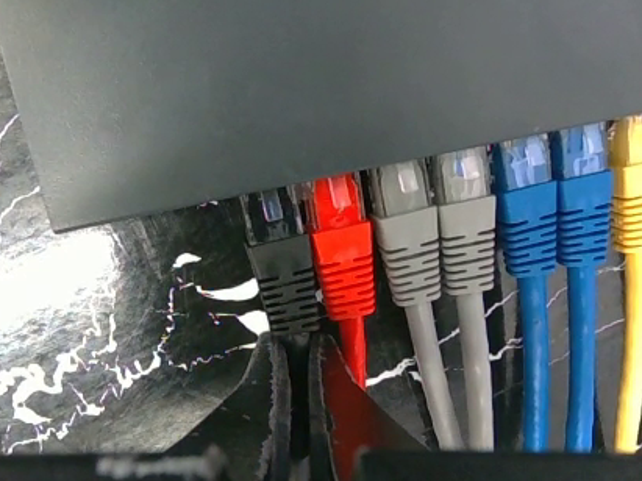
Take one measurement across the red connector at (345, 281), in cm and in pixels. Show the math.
Real size ≈ 1.2 cm
Edges: (322, 286), (373, 277)
Size in the image = sqrt((373 - 322)^2 + (286 - 277)^2) = 52 px
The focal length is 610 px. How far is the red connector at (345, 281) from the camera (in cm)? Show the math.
Depth = focal length * real size / size in the image = 610 * 1.2 / 52 = 14.1 cm
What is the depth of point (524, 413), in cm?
16.1
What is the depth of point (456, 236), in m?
0.134
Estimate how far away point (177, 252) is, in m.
0.142
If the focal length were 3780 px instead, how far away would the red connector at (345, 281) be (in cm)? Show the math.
Depth = focal length * real size / size in the image = 3780 * 1.2 / 52 = 87.2 cm
